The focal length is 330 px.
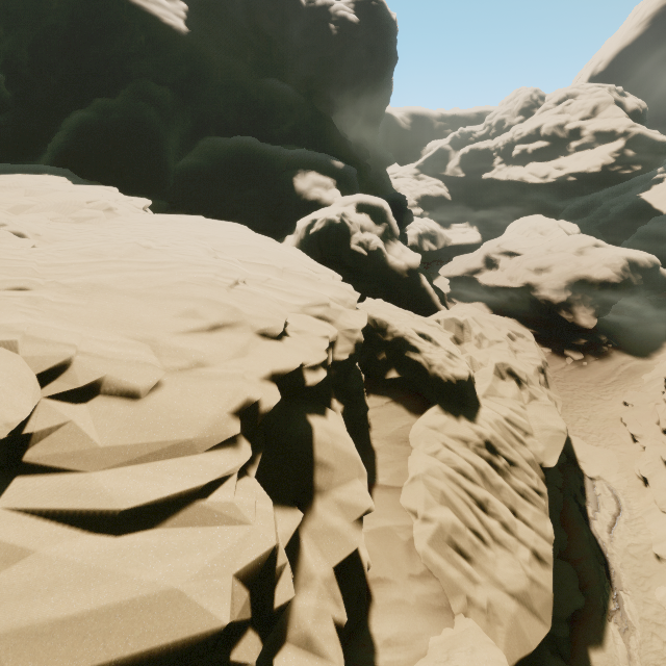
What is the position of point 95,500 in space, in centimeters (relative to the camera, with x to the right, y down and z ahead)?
(-304, 214, 426)

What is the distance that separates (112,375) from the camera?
5.49 m

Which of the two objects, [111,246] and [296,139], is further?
[296,139]

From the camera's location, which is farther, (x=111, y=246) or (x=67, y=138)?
(x=67, y=138)

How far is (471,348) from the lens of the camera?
55.3 ft

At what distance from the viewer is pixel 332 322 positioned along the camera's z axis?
11.4 m

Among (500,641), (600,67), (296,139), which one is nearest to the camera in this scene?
(500,641)

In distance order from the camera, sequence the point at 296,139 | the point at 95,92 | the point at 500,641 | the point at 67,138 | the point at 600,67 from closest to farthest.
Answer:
the point at 500,641 → the point at 67,138 → the point at 95,92 → the point at 296,139 → the point at 600,67

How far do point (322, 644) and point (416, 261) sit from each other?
20186mm

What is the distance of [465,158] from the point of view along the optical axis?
195 ft

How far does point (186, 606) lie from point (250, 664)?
1.07m

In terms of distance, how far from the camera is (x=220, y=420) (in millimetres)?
5621

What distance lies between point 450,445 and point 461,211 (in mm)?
59253

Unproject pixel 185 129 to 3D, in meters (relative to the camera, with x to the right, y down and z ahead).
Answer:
(-13.95, -19.27, 31.55)

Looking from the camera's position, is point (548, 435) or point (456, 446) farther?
point (548, 435)

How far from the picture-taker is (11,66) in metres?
26.4

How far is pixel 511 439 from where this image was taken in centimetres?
1288

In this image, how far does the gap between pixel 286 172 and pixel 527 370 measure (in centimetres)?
2366

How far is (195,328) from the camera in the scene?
700 cm

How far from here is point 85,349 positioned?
5727 millimetres

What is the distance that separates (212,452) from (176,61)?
3759 cm

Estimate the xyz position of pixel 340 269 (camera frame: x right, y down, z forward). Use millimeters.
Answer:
(480, -3940, 20500)

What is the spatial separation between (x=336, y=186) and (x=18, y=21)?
2849cm
